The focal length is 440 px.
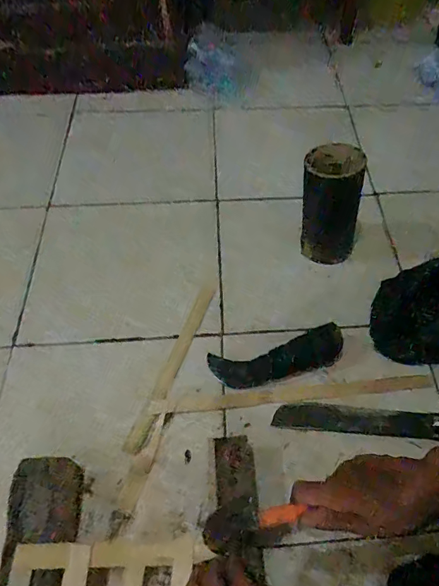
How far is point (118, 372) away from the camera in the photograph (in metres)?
0.634

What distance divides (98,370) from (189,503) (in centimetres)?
23.0

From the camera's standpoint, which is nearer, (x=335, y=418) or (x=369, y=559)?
(x=369, y=559)

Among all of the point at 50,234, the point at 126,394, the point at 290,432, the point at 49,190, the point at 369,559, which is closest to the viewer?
the point at 369,559

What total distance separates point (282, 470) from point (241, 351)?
0.181 meters

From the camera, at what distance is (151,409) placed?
58.3 cm

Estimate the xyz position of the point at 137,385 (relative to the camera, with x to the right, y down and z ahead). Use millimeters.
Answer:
(-112, 130, 617)

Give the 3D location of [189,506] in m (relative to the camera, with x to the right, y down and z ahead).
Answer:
(-0.036, 0.252, 0.502)

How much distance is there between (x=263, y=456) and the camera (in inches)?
20.92

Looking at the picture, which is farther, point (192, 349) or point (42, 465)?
point (192, 349)

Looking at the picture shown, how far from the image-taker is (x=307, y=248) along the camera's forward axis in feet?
2.356

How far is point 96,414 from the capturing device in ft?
1.943

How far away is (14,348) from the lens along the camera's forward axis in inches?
25.70

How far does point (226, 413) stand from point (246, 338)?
0.405 ft

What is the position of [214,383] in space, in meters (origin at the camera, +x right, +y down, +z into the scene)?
(-0.007, 0.125, 0.603)

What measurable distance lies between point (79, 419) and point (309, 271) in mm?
406

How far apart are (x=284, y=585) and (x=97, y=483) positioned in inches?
9.68

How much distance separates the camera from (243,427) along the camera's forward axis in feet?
1.832

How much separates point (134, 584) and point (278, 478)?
0.194m

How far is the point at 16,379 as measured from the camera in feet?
2.044

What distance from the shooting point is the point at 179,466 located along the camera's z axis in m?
0.538

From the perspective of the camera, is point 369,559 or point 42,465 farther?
point 42,465

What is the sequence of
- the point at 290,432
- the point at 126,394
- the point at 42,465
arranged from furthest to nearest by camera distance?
the point at 126,394
the point at 290,432
the point at 42,465
